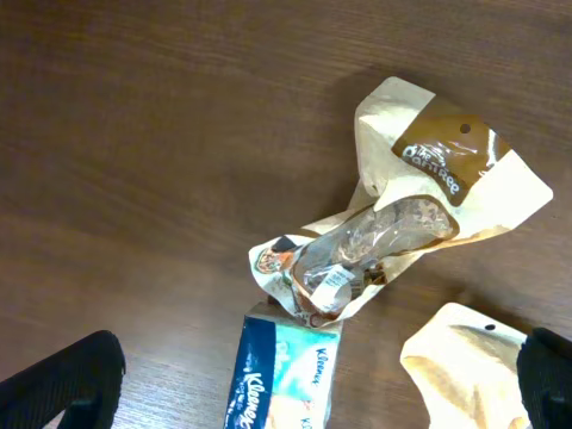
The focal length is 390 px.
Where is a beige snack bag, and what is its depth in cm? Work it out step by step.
Pixel: (448, 191)
Edges: (288, 310), (484, 124)
Apparent span = √((484 − 288)² + (310 − 124)²) = 270 px
True span ≈ 20.2 cm
Depth = focal length × true span / apparent span = 390 × 20.2 / 270 = 29.2 cm
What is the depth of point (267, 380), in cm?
28.4
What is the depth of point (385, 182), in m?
0.272
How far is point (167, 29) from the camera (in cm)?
35.5
